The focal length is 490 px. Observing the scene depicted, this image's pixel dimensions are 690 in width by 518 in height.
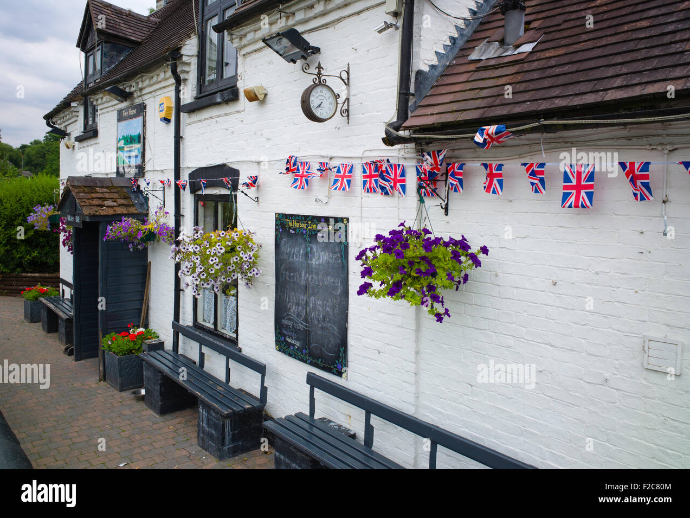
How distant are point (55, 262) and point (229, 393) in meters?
12.6

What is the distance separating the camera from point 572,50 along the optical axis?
3.61 meters

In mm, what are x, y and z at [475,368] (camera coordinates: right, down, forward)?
(1027, 860, 3886)

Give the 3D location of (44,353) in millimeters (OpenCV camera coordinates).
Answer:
(-5842, 1833, 9586)

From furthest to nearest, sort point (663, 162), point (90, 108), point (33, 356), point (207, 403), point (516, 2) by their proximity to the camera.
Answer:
point (90, 108)
point (33, 356)
point (207, 403)
point (516, 2)
point (663, 162)

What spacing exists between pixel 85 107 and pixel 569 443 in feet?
41.7

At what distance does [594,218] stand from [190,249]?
4.42 m

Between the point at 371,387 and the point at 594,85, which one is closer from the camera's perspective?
the point at 594,85

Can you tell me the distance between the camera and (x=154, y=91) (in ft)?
28.5

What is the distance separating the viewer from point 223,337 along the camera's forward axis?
7.08 metres

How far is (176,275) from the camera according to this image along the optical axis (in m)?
7.92

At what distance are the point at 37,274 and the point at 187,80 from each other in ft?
35.5

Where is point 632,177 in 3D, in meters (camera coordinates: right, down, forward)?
(1.72, -0.49, 2.94)

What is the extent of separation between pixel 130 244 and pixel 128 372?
6.87 feet

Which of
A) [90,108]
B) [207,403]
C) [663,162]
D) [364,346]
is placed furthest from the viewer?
[90,108]

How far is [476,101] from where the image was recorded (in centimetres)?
383

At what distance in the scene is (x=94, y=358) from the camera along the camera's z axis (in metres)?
9.40

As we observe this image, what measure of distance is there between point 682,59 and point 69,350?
10.2 meters

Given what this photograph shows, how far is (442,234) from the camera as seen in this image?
13.5 feet

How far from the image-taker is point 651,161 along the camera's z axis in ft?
9.70

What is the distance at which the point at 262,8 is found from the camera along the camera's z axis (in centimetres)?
569

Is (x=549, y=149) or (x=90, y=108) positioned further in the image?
(x=90, y=108)

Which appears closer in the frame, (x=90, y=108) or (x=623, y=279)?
(x=623, y=279)
